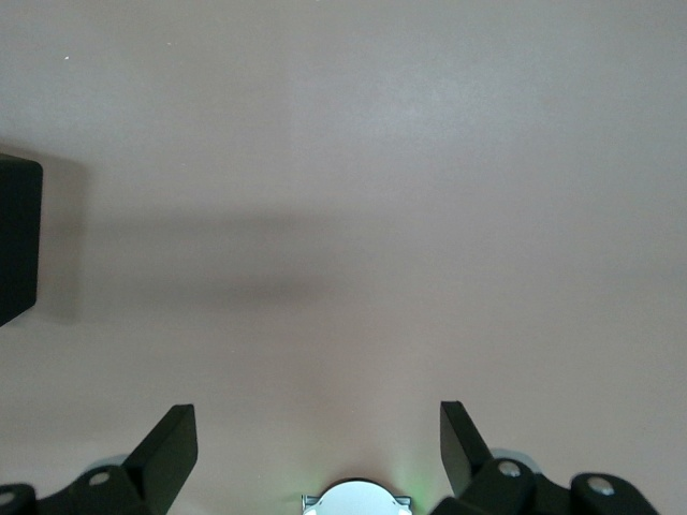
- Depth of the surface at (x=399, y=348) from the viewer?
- approximately 0.647 metres
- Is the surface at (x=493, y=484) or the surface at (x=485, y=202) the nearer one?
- the surface at (x=493, y=484)
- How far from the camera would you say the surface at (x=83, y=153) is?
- approximately 0.580 metres
